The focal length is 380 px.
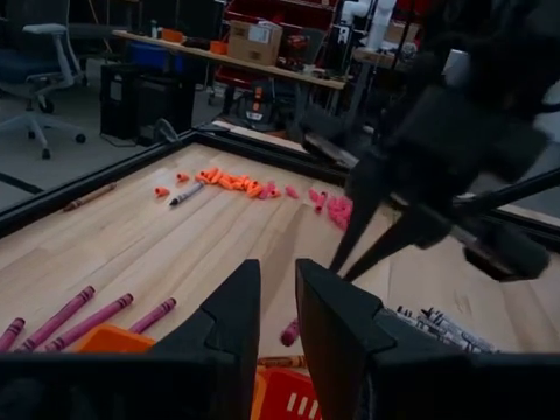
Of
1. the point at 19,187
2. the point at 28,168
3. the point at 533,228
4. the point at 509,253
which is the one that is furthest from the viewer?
the point at 28,168

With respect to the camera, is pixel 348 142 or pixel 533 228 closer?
pixel 348 142

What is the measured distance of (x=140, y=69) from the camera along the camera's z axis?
2.94m

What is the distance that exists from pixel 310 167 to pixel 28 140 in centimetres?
266.1

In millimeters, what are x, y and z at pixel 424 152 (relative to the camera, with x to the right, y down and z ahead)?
(83, -33, 225)

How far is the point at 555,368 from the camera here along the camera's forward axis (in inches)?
1.46

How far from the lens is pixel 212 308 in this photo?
7.2 centimetres

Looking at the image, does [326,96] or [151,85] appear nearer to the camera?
[151,85]

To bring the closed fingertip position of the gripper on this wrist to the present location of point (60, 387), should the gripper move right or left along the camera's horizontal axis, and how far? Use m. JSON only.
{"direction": "left", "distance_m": 0.021}

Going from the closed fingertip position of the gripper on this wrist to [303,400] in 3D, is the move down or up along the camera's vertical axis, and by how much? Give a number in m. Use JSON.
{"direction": "down", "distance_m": 0.096}

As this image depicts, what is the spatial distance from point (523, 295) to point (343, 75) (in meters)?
2.65

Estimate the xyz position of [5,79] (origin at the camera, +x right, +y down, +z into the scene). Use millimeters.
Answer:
(-1695, -804, 2187)

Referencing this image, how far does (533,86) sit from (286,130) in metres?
2.88

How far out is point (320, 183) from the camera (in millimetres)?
680

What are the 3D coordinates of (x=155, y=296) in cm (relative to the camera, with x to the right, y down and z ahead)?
(-11.6, 8.1, 34.3)

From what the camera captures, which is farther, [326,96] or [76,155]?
[326,96]

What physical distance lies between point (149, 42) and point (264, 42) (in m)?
0.95

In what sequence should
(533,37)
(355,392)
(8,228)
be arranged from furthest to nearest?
(8,228), (533,37), (355,392)

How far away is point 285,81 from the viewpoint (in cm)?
277.9

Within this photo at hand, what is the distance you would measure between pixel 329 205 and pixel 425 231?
13.66 inches

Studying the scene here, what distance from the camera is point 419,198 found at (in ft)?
0.83

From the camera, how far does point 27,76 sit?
7.163ft

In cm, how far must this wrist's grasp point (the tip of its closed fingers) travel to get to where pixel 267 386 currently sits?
14.5

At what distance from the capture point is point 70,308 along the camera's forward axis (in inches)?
11.79

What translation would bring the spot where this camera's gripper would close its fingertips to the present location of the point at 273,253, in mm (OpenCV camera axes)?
(-10, 32, 342)

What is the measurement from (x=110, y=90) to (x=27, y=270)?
2.98 metres

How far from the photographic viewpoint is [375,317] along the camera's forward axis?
0.07m
